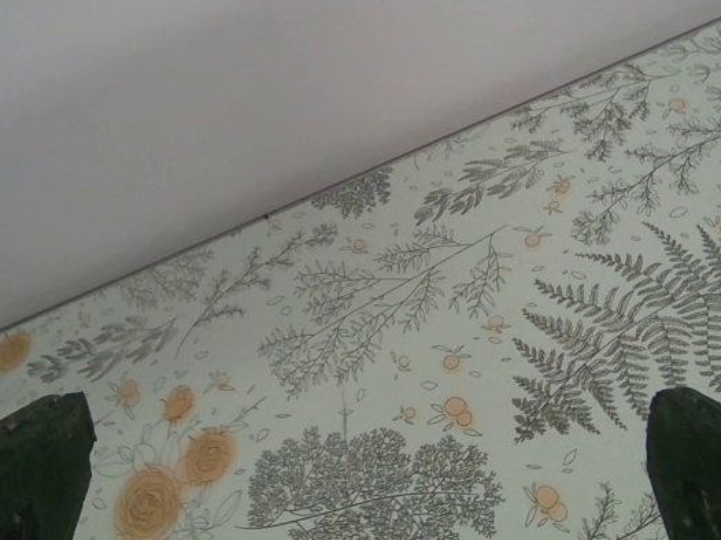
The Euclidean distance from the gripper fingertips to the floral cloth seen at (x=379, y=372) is 25 centimeters.
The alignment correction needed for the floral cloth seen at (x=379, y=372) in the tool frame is 1 centimeter right and 15 centimeters down.
